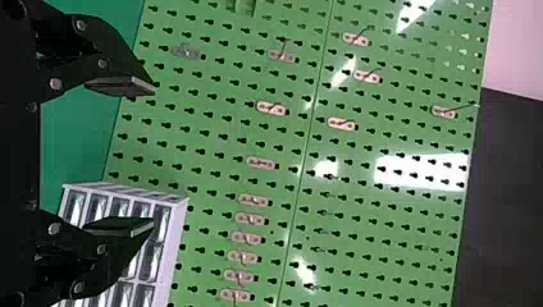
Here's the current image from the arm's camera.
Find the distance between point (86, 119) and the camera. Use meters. 0.578
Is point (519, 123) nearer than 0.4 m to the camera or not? No
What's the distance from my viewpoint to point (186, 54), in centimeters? 72.2
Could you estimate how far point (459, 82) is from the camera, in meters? 0.819
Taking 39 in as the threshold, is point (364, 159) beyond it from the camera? No
